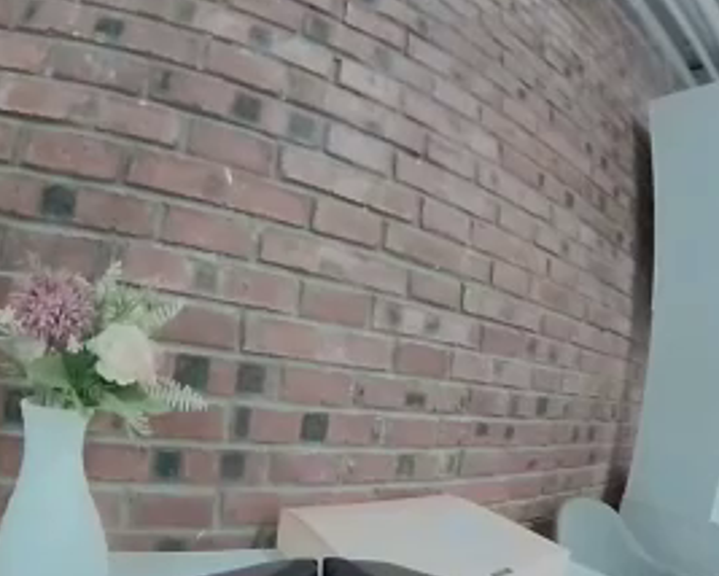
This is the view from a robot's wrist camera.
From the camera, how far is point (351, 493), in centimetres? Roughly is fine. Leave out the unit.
57
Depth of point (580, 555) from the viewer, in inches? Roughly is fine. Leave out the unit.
28
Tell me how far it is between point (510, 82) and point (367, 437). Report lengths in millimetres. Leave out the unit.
806
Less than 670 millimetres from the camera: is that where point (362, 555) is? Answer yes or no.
Yes
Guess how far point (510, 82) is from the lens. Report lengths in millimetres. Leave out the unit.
862
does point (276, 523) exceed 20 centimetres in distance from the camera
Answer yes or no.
Yes
